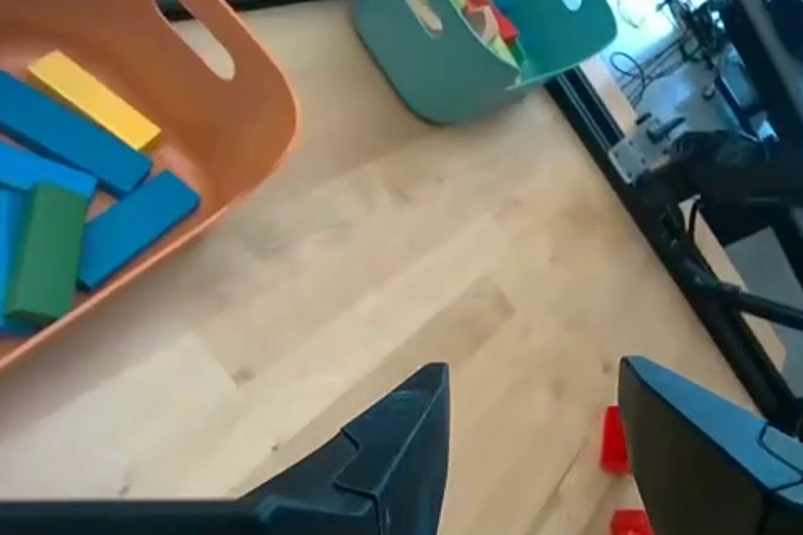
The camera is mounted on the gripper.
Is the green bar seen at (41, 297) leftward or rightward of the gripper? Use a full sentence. The side of the gripper that the green bar seen at (41, 297) is on is the left.
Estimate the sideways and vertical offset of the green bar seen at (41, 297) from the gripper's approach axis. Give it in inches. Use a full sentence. To center the green bar seen at (41, 297) on the tool axis, the gripper moves 8.9 inches left and 1.4 inches down.
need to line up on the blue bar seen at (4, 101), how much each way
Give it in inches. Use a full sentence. Lining the jaws up with the blue bar seen at (4, 101) requires a translation of 10.9 inches left and 2.2 inches up.
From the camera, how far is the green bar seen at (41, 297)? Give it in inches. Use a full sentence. Relative to the camera, the green bar seen at (41, 297) sits at a depth of 10.5 inches.
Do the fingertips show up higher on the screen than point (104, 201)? No.
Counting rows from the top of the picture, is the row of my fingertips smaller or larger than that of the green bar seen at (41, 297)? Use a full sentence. The row number is larger for the fingertips.
